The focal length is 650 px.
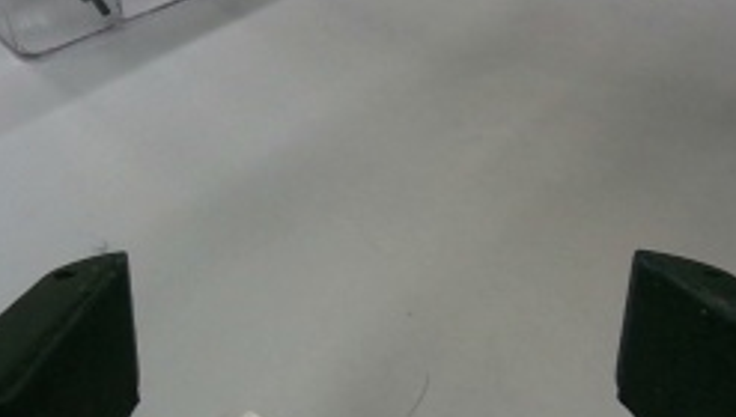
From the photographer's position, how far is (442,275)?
204mm

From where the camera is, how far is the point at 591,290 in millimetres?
209

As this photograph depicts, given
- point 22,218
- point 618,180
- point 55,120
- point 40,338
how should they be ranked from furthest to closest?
point 618,180 > point 55,120 > point 22,218 > point 40,338

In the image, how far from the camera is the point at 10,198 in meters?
0.20

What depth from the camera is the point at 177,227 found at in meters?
0.20

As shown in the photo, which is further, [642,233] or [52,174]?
[642,233]

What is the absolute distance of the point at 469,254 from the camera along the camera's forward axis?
212 millimetres

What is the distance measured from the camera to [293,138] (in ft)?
0.78

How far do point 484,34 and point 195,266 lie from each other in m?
0.18

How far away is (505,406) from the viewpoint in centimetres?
17.6

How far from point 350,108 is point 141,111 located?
3.08 inches

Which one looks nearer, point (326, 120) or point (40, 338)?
point (40, 338)

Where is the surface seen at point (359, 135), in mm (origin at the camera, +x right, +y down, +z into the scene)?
(-4, -27, 244)

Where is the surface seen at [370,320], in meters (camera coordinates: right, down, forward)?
(0.001, 0.033, 0.189)

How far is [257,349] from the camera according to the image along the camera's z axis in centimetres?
17.6

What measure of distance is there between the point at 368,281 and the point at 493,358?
0.04 m

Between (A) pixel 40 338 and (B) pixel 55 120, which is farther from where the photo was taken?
(B) pixel 55 120

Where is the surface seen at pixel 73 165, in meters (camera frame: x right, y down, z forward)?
(-0.099, -0.014, 0.212)

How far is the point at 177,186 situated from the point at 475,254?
3.96 inches

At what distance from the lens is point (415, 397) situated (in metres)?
0.17

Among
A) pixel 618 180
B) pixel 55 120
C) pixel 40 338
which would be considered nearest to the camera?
pixel 40 338

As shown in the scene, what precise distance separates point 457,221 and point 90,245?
0.387ft

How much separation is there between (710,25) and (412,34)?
6.27 inches
